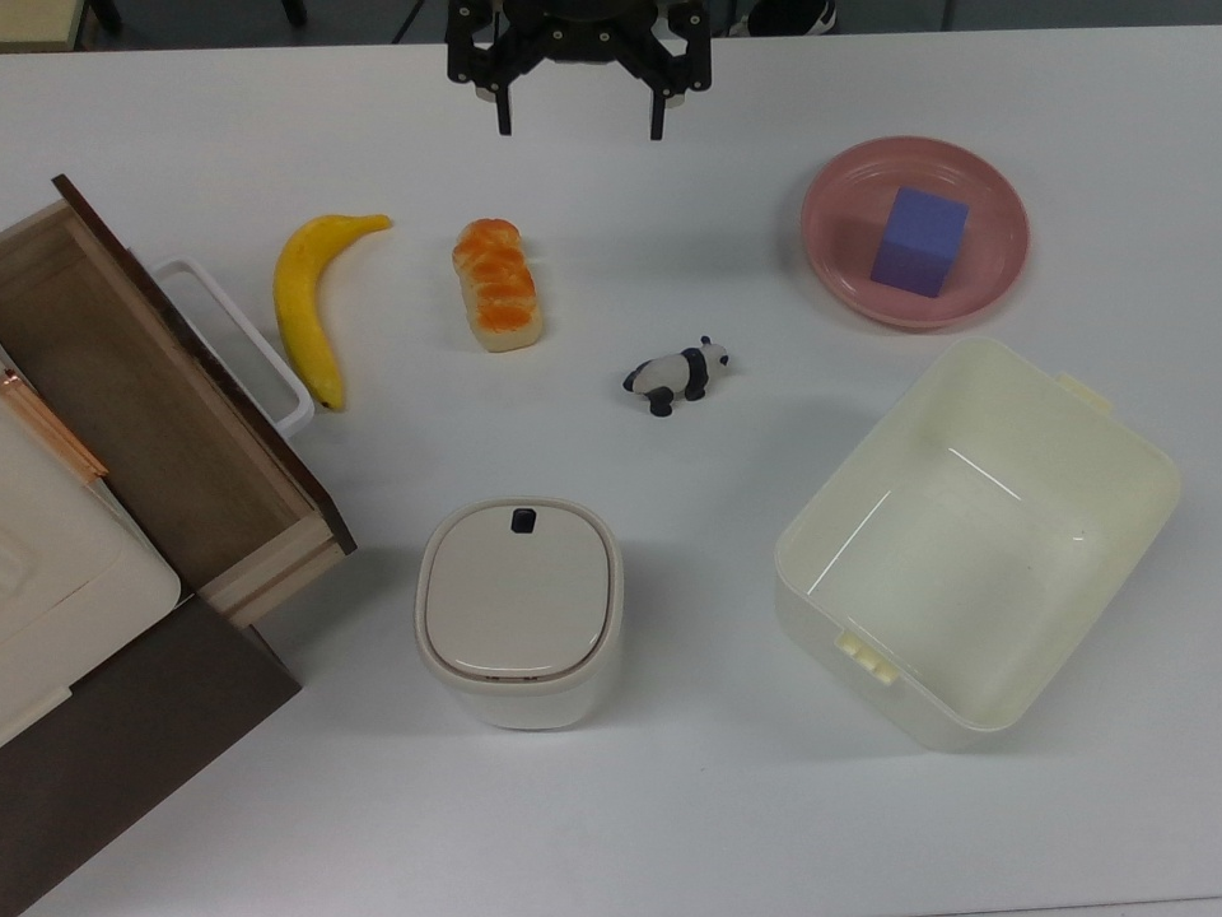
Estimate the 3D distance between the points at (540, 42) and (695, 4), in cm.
8.7
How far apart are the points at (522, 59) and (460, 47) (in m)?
0.034
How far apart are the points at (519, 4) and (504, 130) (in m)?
0.098
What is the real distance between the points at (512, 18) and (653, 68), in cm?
8.3
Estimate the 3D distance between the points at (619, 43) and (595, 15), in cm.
4.1
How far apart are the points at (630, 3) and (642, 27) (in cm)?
3.7
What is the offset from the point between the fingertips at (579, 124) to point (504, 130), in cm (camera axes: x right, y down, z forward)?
-4.4, 0.8, -1.4
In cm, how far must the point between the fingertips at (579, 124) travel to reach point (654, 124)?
4.9
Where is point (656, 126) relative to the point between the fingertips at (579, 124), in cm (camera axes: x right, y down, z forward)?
4.8, 0.5, -1.1
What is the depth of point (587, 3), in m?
0.572
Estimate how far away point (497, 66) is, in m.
0.642
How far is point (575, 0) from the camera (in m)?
0.570
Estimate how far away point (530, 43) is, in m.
0.620
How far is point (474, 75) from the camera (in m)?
0.652
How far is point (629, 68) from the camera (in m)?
0.639
